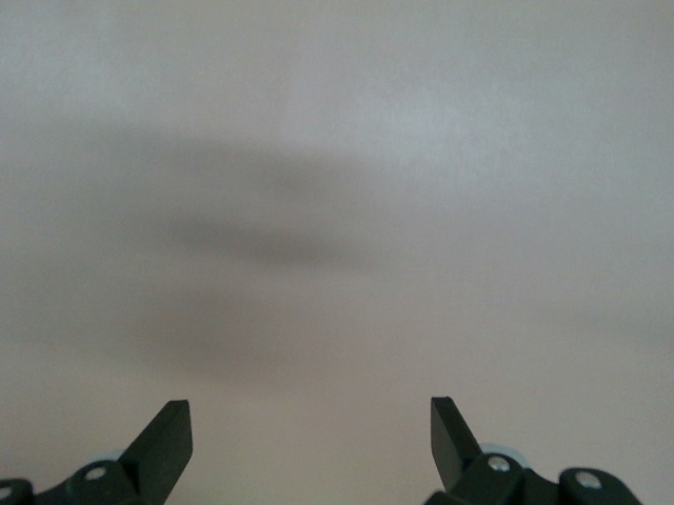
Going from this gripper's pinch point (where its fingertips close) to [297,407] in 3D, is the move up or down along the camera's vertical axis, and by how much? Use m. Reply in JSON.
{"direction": "down", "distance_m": 0.147}

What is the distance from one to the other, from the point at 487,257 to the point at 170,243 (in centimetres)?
38.2

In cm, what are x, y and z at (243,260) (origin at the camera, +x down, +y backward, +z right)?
(0.8, -49.8, -11.7)

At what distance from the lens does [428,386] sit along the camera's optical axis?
529mm

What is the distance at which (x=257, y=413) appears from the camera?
21.81 inches

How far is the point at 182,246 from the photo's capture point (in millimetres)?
498

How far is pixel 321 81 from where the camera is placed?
440 millimetres

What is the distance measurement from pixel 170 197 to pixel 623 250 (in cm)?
53.6

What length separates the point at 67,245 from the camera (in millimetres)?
505

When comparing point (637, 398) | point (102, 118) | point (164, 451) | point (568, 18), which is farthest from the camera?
point (637, 398)

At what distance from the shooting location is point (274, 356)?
0.53 m

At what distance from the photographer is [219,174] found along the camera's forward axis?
473mm

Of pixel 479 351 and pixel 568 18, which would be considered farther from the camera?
pixel 479 351

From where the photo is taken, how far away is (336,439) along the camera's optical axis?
558 mm

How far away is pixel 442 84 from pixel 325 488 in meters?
0.56

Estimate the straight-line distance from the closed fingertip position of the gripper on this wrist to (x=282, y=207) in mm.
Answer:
340

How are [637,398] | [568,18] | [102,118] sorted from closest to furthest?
1. [568,18]
2. [102,118]
3. [637,398]

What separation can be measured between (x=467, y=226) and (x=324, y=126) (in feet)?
0.65

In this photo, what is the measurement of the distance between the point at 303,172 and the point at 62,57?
29.5cm

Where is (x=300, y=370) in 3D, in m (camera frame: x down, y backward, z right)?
(0.153, -0.533, -0.051)

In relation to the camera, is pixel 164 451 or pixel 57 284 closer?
pixel 164 451

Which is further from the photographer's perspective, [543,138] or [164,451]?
[543,138]

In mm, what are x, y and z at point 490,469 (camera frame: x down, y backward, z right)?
(54, -101, 37)

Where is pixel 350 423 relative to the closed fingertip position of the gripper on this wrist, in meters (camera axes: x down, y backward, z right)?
(0.170, -0.387, 0.025)

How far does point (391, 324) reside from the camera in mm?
509

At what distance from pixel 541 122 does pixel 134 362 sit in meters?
0.58

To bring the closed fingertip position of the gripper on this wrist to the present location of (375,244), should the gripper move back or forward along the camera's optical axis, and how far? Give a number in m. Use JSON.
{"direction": "forward", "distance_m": 0.320}
